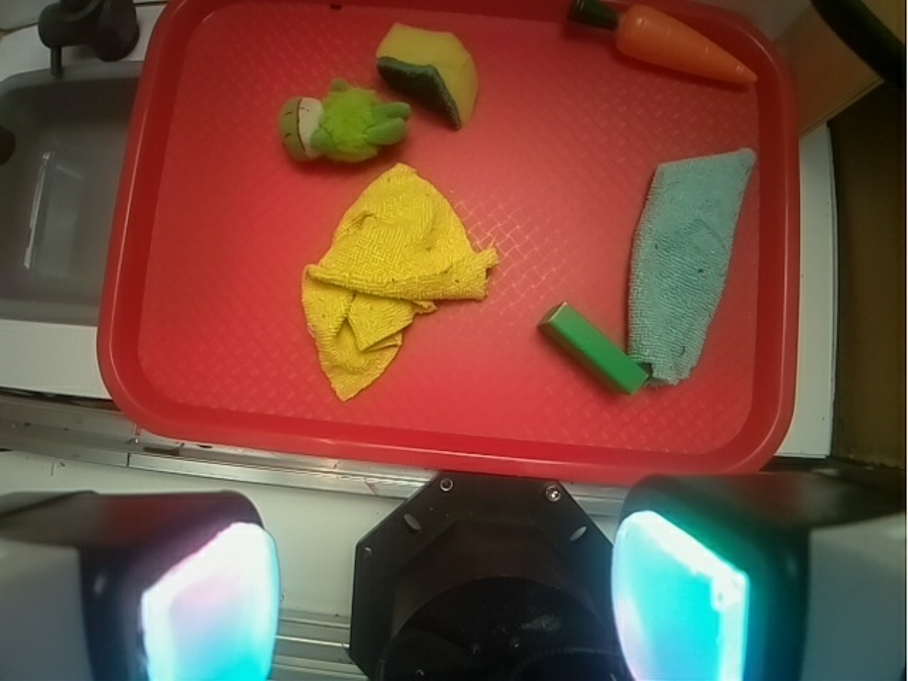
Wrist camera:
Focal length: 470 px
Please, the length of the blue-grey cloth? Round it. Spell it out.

fourteen centimetres

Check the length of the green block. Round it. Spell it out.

six centimetres

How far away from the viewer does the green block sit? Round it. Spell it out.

twenty-five centimetres

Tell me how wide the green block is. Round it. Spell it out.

two centimetres

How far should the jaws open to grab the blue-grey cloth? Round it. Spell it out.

six centimetres

